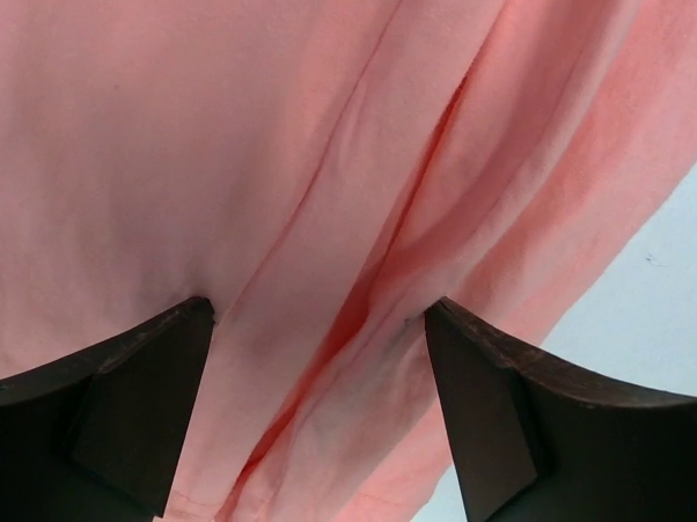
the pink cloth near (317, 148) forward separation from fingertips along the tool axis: 18 millimeters.
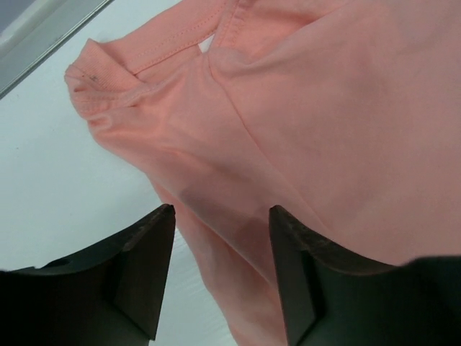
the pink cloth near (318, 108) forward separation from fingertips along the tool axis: 54 millimeters.
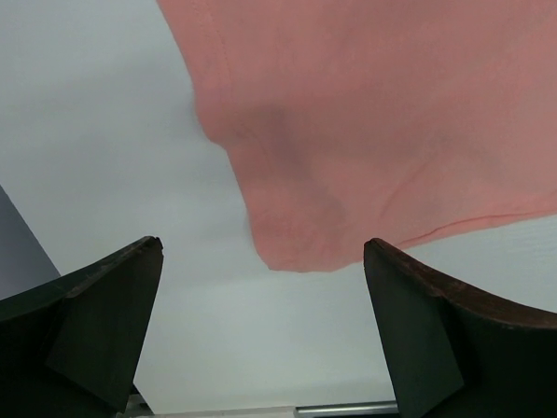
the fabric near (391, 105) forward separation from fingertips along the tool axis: 76 millimeters.
